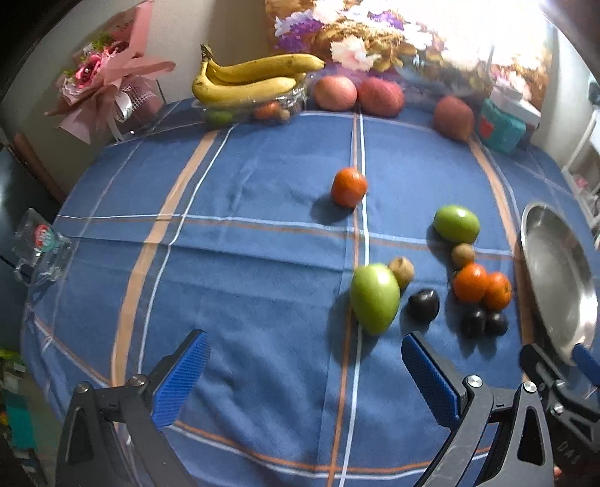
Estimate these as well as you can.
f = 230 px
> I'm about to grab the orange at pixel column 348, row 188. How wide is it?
Roughly 0.032 m
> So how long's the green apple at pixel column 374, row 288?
Roughly 0.053 m
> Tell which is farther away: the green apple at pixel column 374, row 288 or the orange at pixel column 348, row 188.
The orange
